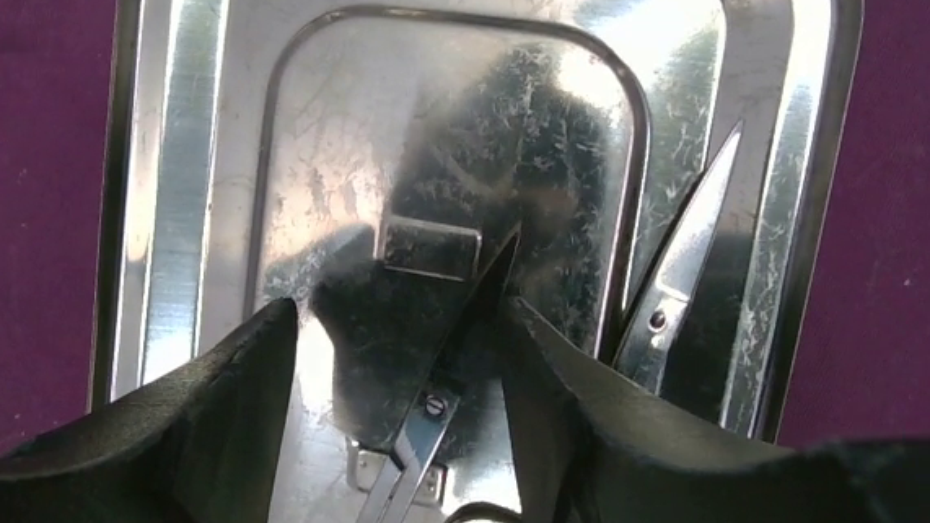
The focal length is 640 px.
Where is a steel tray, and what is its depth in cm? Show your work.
Pixel: (399, 43)
Opposite edges: (107, 179), (819, 231)
Apparent span = √((819 − 107)² + (231 − 179)²) = 714 px
True span ≈ 17.4 cm
Distance from the camera = focal length × true span / apparent span = 640 × 17.4 / 714 = 15.6 cm
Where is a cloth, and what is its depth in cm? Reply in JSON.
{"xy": [8, 54], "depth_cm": 17.2}
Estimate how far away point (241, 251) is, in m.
0.166
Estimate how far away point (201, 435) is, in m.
0.078
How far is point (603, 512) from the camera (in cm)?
6.1
